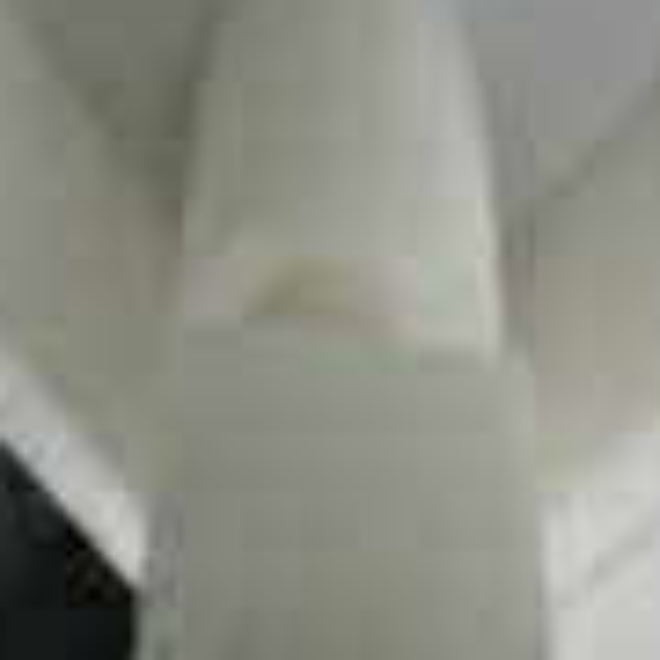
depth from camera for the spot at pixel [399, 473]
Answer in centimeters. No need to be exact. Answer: 9
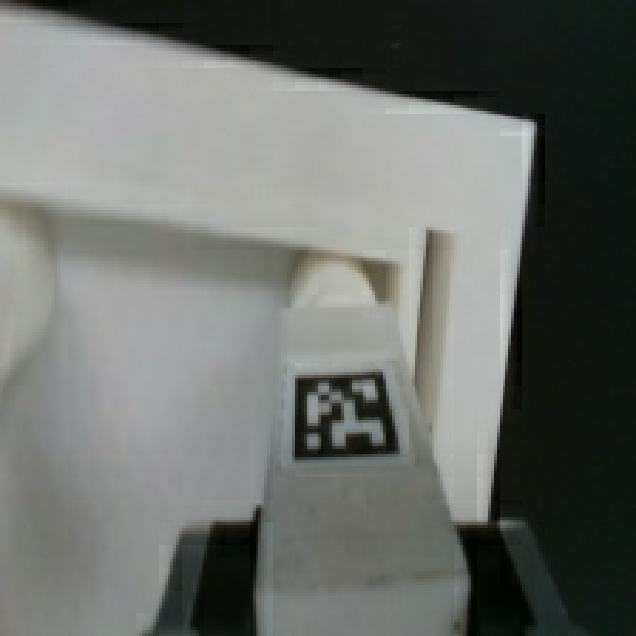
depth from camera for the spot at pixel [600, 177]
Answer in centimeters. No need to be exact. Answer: 16
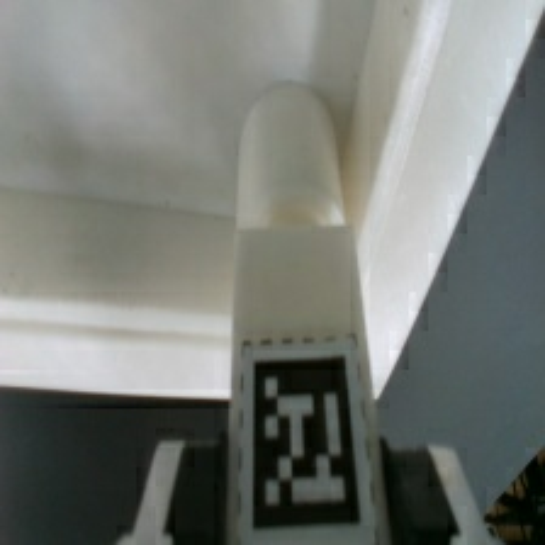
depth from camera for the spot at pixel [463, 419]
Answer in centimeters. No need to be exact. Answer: 23
